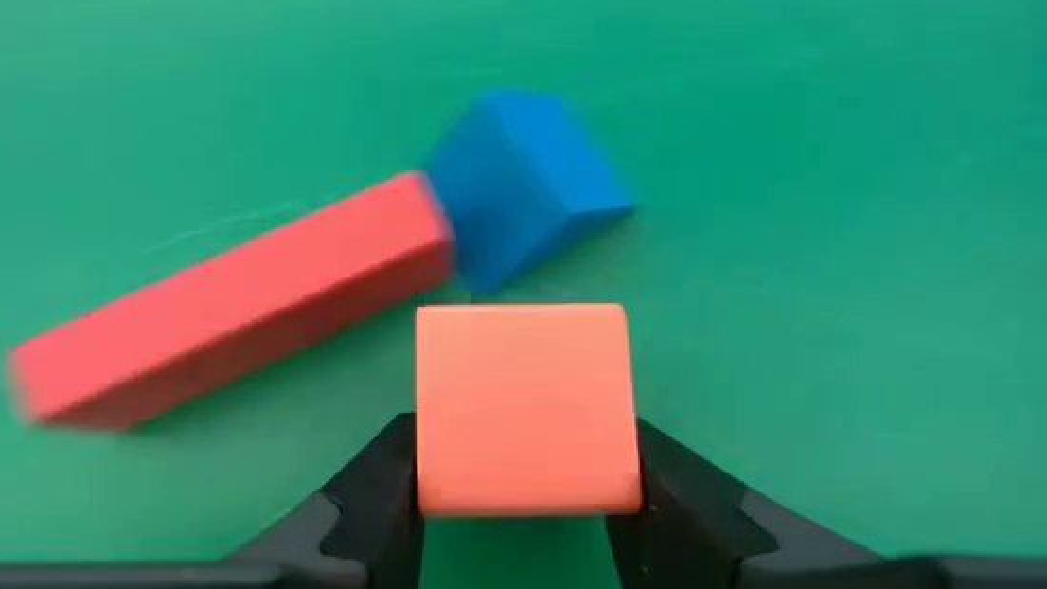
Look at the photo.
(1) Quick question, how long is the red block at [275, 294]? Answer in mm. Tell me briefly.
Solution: The physical length of the red block at [275, 294] comes to roughly 74 millimetres.
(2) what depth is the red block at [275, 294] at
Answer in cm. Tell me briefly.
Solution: The distance between the lens and the red block at [275, 294] is 9.8 centimetres.
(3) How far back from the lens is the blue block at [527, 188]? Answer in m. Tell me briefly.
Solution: Seen from the camera, the blue block at [527, 188] lies at a depth of 0.108 metres.
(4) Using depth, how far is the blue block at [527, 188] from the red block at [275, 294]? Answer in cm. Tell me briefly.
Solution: Straight-line distance, the blue block at [527, 188] to the red block at [275, 294]: 4.7 centimetres.
